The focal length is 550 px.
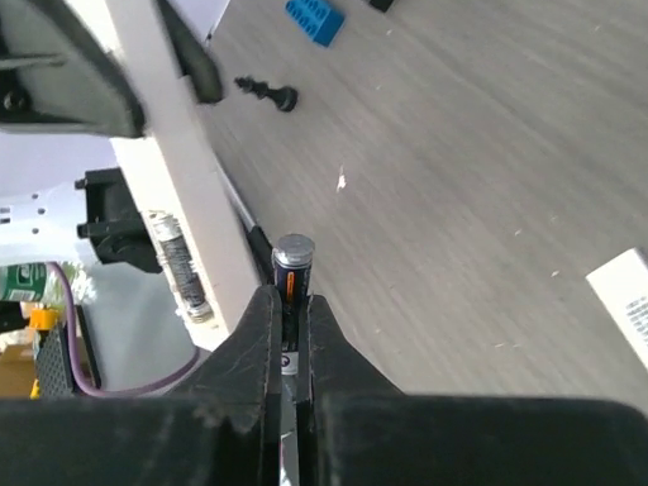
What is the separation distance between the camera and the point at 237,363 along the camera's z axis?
0.09 meters

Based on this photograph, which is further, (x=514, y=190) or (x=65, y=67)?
(x=514, y=190)

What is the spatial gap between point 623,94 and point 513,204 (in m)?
0.09

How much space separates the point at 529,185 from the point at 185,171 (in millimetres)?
238

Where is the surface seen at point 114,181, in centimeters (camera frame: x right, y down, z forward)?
(-18.5, -5.4, 47.5)

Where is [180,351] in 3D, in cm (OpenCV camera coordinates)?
(-16.6, 12.5, 62.6)

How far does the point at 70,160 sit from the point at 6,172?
0.08m

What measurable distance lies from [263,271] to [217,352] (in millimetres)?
422

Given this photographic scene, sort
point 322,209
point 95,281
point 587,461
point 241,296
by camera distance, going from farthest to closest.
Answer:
1. point 95,281
2. point 322,209
3. point 241,296
4. point 587,461

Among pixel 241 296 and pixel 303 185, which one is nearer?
pixel 241 296

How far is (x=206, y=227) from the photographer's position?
0.19m

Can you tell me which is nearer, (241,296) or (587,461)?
(587,461)

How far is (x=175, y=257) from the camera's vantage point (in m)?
0.20

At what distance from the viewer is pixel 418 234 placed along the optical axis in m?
0.40

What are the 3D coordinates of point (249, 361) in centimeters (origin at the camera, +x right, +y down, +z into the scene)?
(-1.2, 2.0, 9.1)

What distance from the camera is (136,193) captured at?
19.4 centimetres

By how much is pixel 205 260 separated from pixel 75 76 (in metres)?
0.07

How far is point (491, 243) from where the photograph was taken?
35.8 cm

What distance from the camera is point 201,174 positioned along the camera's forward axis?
0.18 meters

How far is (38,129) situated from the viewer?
193 mm

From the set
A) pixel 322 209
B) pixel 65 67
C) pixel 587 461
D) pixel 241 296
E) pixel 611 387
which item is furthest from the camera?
pixel 322 209

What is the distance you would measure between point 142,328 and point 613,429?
72.5 centimetres

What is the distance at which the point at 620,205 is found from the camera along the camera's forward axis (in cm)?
30.2
